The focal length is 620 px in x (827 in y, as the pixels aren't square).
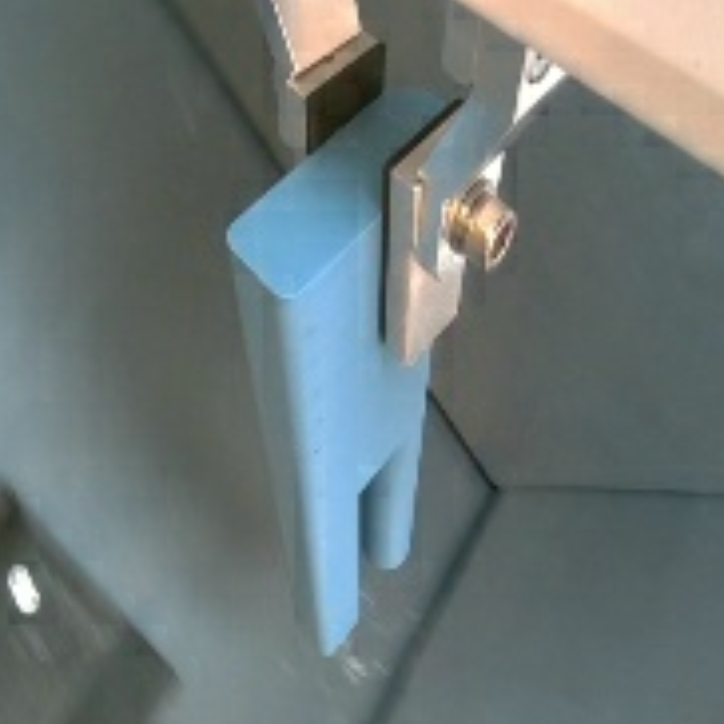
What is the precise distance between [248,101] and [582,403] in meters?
0.254

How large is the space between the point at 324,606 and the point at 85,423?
0.178 m

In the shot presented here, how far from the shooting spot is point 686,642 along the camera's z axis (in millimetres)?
368

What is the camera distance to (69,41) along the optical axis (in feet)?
1.136

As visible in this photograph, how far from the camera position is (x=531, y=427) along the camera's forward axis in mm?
415

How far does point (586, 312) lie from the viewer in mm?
387

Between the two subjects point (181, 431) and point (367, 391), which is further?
point (181, 431)

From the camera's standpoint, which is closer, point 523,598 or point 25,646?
point 25,646

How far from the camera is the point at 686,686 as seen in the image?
356 millimetres

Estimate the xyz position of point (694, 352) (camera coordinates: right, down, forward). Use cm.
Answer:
(20.3, -0.4, 38.4)

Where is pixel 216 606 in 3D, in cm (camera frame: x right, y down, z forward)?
(-8.1, 10.3, 34.1)

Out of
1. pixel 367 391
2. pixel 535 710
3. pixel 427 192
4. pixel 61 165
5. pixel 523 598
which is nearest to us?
pixel 427 192

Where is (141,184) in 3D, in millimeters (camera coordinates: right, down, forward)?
(-126, -76, 355)

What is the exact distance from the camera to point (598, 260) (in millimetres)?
376

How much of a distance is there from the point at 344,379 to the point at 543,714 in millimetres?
278

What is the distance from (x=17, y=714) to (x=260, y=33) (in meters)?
0.301

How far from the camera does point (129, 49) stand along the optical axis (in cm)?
36.2

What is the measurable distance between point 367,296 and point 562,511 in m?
0.317

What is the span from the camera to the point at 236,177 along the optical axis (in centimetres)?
38.3

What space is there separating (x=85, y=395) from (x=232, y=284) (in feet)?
0.317

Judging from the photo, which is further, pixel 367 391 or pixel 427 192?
pixel 367 391

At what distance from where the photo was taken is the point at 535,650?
37.7cm

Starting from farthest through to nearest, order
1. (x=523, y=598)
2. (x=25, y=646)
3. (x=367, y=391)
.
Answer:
(x=523, y=598) → (x=25, y=646) → (x=367, y=391)
